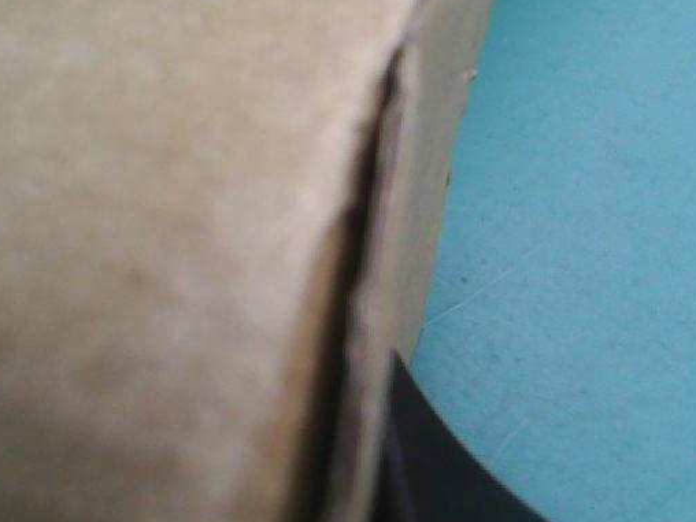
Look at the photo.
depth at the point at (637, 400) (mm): 221
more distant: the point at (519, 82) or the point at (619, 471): point at (519, 82)
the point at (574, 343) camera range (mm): 227
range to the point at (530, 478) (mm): 217
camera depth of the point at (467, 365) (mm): 228
